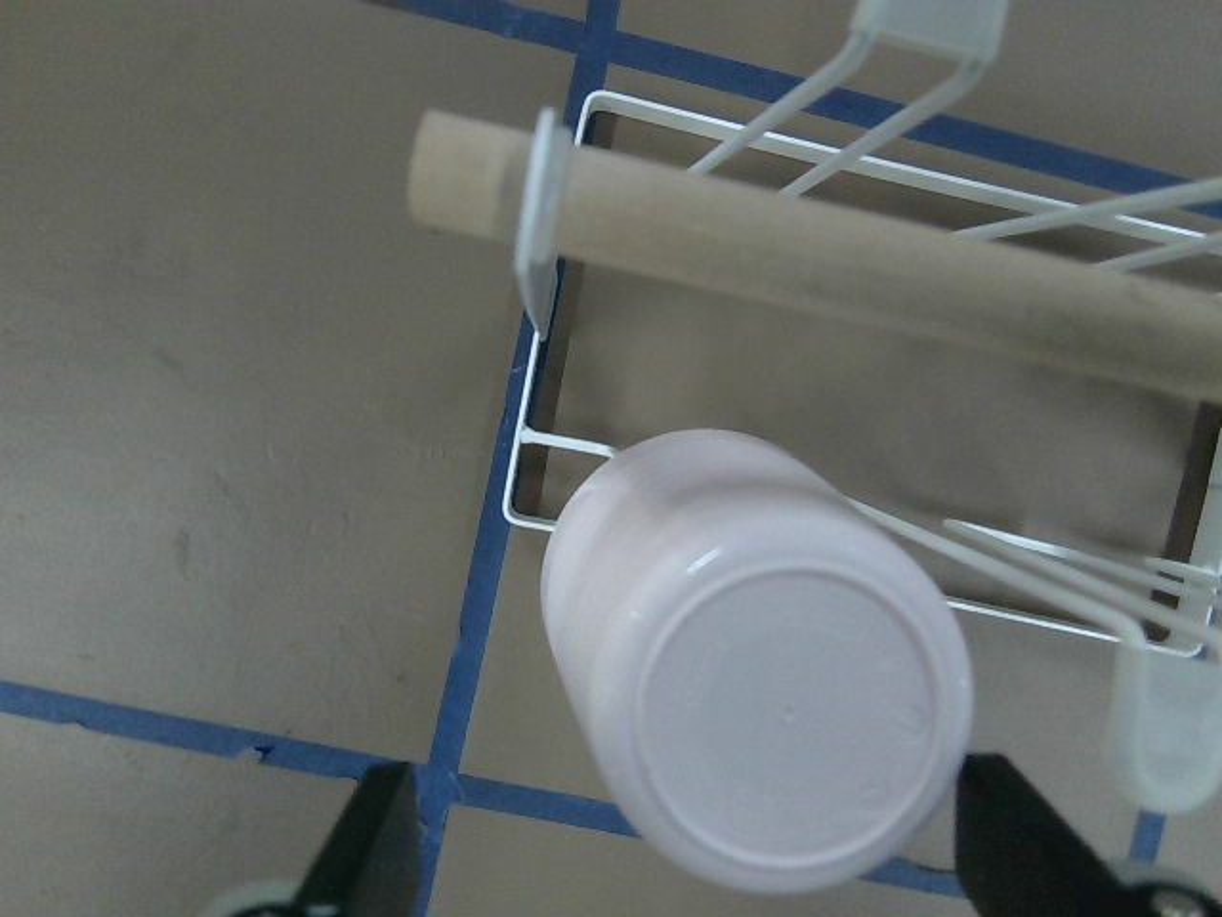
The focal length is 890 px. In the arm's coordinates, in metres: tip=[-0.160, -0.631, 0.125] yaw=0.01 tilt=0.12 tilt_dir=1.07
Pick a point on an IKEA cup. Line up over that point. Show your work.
IKEA cup: pixel (764, 738)
Spot straight below the gripper: (680, 778)
Error right in the picture ≈ 0.008 m
Error up in the picture ≈ 0.018 m
Picture right, in the arm's axes = (cos(yaw), sin(yaw)) = (cos(0.01), sin(0.01)) = (1.000, 0.010)
Picture up, in the arm's axes = (-sin(yaw), cos(yaw)) = (-0.010, 1.000)
Move = error right · picture right + error up · picture up = 0.008 · (1.000, 0.010) + 0.018 · (-0.010, 1.000) = (0.008, 0.018) m
New position = tip + move = (-0.160, -0.631) + (0.008, 0.018) = (-0.152, -0.613) m
Distance to move = √(0.008² + 0.018²) = 0.01970 m
Lined up before moving (within 0.02 m)? 0.01970 < 0.02, so yes
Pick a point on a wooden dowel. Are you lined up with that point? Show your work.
Wooden dowel: pixel (802, 237)
Spot straight below the gripper: (680, 778)
Error right in the picture ≈ 0.010 m
Error up in the picture ≈ 0.084 m
Picture right, in the arm's axes = (cos(yaw), sin(yaw)) = (cos(0.01), sin(0.01)) = (1.000, 0.010)
Picture up, in the arm's axes = (-sin(yaw), cos(yaw)) = (-0.010, 1.000)
Move = error right · picture right + error up · picture up = 0.010 · (1.000, 0.010) + 0.084 · (-0.010, 1.000) = (0.009, 0.084) m
New position = tip + move = (-0.160, -0.631) + (0.009, 0.084) = (-0.151, -0.547) m
Distance to move = √(0.009² + 0.084²) = 0.084 m
Lined up (within 0.02 m)? 0.084 ≥ 0.02, so no
